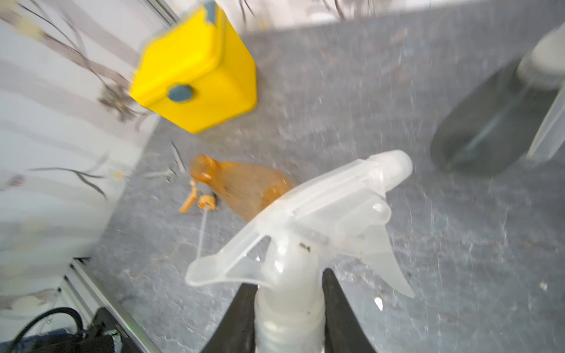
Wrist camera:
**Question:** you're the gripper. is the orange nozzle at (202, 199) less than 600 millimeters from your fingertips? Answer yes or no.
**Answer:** yes

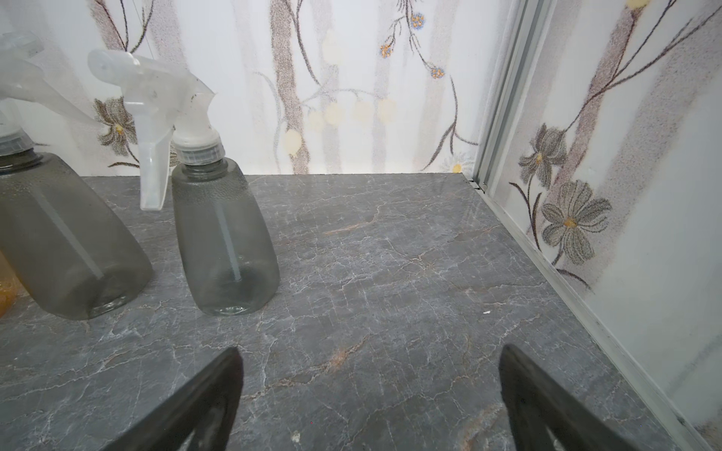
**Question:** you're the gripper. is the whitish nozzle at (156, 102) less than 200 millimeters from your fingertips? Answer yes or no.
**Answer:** yes

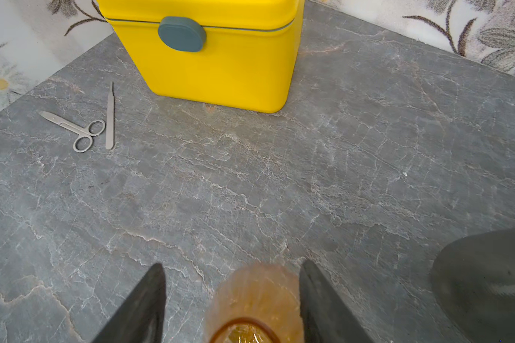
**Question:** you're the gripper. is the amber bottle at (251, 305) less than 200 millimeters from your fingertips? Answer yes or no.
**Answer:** yes

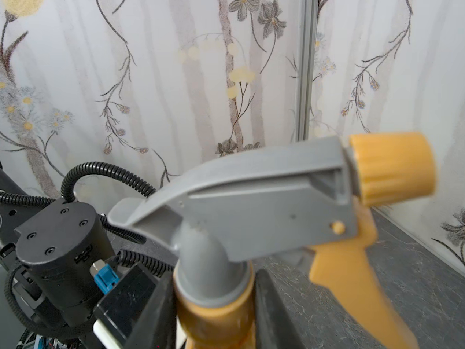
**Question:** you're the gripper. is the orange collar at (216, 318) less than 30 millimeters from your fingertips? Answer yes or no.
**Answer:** yes

